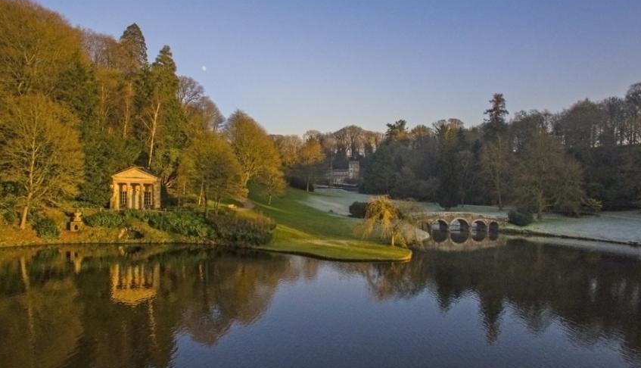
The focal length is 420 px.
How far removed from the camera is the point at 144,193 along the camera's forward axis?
41.8 meters

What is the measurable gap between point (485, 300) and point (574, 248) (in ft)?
75.9

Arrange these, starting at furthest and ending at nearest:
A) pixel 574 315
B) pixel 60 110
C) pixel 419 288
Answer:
pixel 60 110 → pixel 419 288 → pixel 574 315

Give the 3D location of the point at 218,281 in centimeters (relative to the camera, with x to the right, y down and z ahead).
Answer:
(-610, 581, 2509)

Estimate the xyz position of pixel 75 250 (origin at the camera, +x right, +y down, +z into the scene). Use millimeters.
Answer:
(-19250, 5196, 33120)

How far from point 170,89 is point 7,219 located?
20.2m

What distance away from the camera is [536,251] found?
37896 millimetres

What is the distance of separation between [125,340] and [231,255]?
16.7 metres

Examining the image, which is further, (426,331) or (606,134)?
(606,134)

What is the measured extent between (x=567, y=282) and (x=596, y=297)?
328 cm

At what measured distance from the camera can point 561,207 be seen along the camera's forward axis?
54.7 m

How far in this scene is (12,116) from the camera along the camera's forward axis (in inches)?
1261

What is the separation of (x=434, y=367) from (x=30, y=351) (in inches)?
559

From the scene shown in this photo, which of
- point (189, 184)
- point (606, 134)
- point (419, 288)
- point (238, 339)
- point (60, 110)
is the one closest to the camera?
point (238, 339)

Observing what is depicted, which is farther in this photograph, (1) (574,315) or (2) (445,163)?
(2) (445,163)

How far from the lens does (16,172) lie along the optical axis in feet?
106

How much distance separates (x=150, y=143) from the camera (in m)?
46.3

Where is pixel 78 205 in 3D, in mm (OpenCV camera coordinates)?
(-21625, 1920, 37619)

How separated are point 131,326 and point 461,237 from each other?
38.0 meters

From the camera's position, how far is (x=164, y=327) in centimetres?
1755

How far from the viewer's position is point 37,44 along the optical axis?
121 ft

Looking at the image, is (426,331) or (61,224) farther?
(61,224)

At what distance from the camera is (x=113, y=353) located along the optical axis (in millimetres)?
15010
